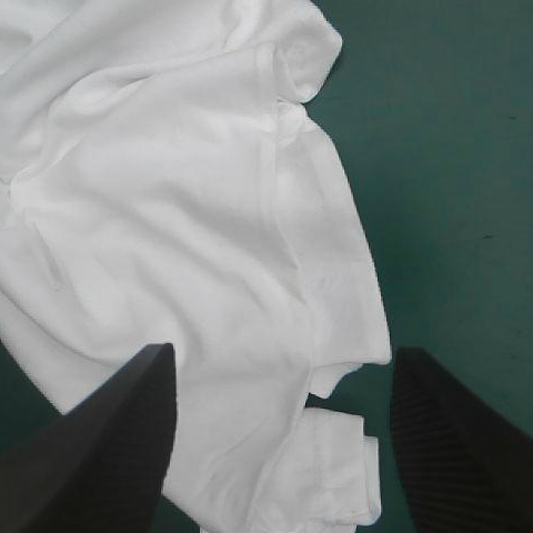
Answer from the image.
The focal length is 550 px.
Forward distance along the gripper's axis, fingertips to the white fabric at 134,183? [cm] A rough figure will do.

About 16 centimetres.

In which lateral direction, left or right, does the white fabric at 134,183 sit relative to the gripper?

Left.

